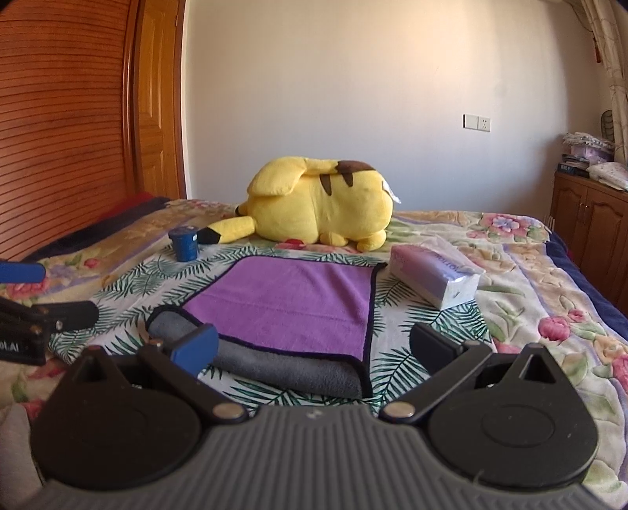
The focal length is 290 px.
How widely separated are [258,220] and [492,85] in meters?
1.585

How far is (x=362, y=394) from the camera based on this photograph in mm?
263

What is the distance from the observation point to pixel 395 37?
50.92 inches

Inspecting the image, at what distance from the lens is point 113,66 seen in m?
0.666

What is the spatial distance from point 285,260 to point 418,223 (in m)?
0.508

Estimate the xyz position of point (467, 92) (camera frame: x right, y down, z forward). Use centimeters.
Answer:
(87.9, -95.9, 131.8)

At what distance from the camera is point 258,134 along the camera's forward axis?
1.730 m

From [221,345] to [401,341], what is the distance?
9.13 inches

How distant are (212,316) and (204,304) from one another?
0.118 feet

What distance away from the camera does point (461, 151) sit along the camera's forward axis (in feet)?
4.810

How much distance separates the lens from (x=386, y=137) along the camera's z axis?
1.559 metres

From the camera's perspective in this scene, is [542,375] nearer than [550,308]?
Yes

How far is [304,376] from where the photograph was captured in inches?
11.22

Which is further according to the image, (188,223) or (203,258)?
(188,223)

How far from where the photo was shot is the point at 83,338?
1.062 feet

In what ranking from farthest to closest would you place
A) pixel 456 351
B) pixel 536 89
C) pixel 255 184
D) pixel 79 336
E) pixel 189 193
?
pixel 189 193 → pixel 536 89 → pixel 255 184 → pixel 79 336 → pixel 456 351

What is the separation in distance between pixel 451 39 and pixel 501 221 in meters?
1.224

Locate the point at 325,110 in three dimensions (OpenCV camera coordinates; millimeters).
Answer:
(54, -876, 1580)

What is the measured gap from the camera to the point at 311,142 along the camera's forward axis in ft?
5.522

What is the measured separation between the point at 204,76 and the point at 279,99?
617mm

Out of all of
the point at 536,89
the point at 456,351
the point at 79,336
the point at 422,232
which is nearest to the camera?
the point at 456,351

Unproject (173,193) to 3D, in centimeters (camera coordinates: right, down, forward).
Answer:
(-99.9, -44.9, 183.0)

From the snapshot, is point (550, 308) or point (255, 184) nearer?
point (550, 308)
